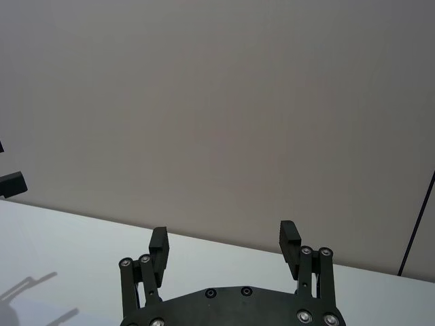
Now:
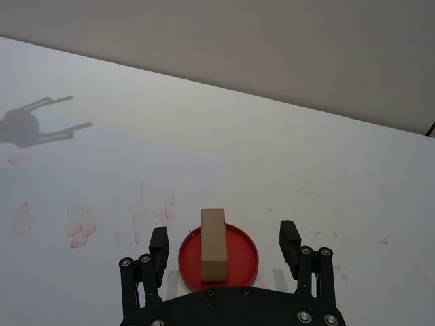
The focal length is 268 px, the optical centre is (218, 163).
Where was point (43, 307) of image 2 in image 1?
out of view
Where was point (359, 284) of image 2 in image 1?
out of view
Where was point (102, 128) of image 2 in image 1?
[89, 316]
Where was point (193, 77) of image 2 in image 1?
[176, 230]
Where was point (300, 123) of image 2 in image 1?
[284, 278]
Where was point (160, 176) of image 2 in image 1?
out of view
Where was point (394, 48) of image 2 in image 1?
[351, 205]
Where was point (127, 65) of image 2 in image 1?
[110, 220]
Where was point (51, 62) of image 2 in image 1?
[34, 224]
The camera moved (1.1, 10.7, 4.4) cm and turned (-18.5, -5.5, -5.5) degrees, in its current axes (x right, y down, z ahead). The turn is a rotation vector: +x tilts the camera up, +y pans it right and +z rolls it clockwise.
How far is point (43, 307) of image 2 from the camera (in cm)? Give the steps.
Same point in image 1: out of view, so can't triangulate
Estimated depth ≈ 19.1 cm
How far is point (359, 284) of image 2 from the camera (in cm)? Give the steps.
Same point in image 1: out of view, so can't triangulate
Estimated depth ≈ 21.7 cm
